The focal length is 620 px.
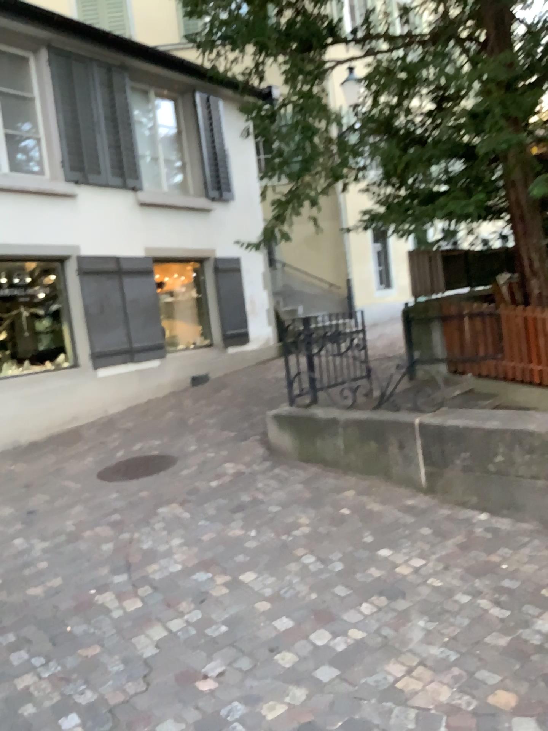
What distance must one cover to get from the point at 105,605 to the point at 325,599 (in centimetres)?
112

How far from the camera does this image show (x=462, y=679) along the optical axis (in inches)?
92.6

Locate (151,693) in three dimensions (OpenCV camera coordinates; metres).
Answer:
(-0.48, 1.32, 2.41)

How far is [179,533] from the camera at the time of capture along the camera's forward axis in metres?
3.94

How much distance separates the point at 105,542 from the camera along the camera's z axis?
3.92 metres

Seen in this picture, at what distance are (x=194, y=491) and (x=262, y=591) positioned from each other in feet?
5.55

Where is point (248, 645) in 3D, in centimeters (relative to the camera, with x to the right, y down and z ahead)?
(-11, 125, 267)

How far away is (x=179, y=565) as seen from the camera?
11.5 feet

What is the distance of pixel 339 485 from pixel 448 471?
814 millimetres

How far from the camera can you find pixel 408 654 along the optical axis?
252 cm

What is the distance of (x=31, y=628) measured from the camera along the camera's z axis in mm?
2969

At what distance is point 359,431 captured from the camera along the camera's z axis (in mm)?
4852

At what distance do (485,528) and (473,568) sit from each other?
1.79 feet

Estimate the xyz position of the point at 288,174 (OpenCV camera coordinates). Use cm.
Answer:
(11, -126, 423)

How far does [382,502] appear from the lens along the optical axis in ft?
13.8

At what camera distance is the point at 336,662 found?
251 centimetres
